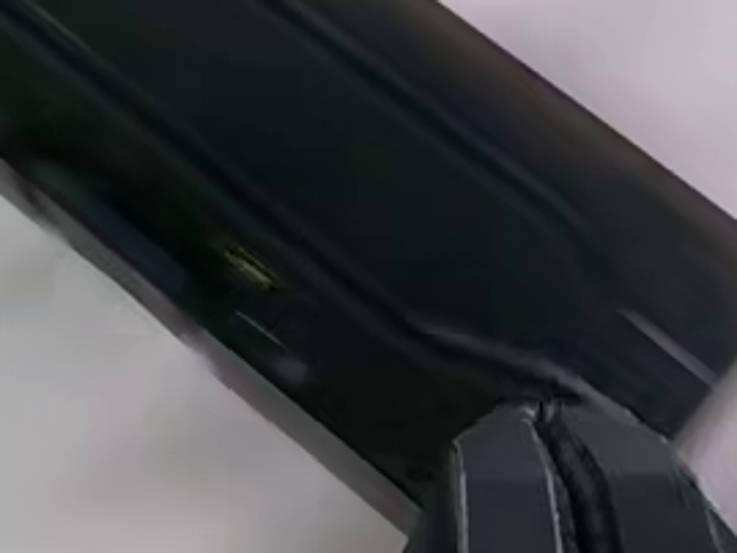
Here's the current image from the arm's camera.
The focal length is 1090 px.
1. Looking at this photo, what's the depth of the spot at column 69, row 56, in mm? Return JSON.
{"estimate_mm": 178}
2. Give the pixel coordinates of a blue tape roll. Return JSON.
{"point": null}
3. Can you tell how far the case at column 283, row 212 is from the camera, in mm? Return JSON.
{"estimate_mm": 165}
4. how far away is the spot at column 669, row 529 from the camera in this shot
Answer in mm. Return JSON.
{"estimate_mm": 68}
